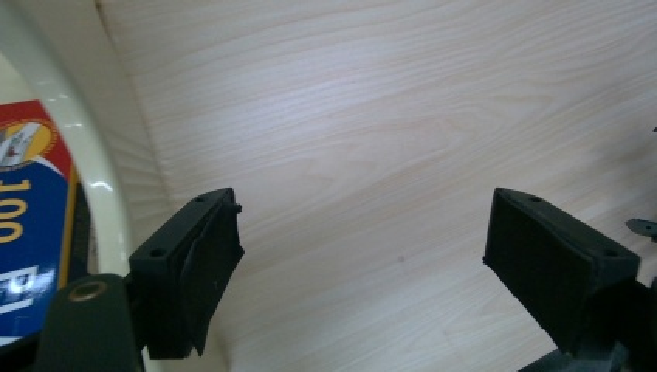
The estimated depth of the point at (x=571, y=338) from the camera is 3 inches.
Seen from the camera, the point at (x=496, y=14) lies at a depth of 12 inches.
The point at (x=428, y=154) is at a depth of 12 inches.
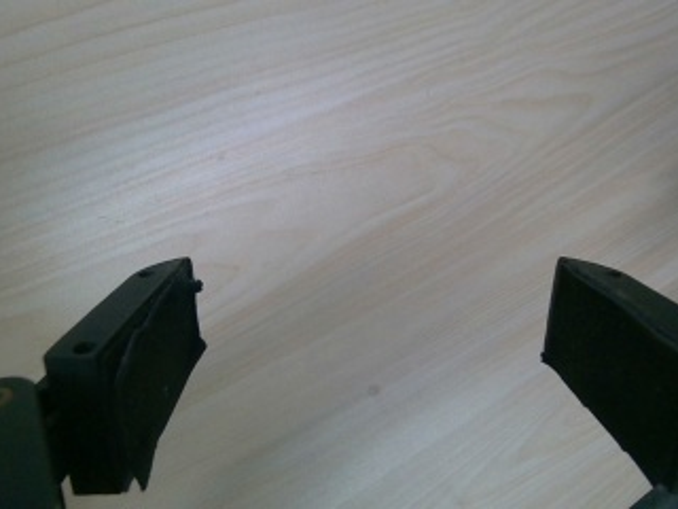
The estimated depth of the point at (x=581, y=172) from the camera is 11 inches.
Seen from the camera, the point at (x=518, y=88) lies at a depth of 10 inches.
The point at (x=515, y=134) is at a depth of 10 inches.
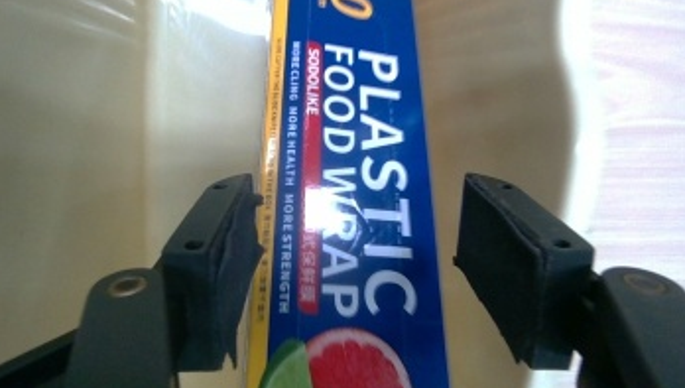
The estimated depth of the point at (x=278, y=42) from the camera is 5 inches.
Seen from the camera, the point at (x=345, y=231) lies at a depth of 5 inches.
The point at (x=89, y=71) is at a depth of 6 inches.
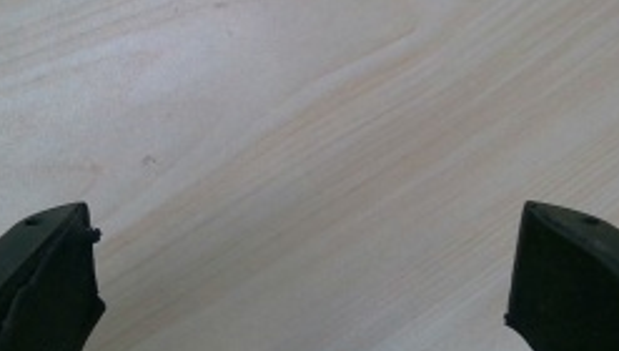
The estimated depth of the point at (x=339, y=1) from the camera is 7 inches.
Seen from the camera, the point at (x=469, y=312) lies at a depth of 7 inches.
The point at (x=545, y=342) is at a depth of 4 inches.
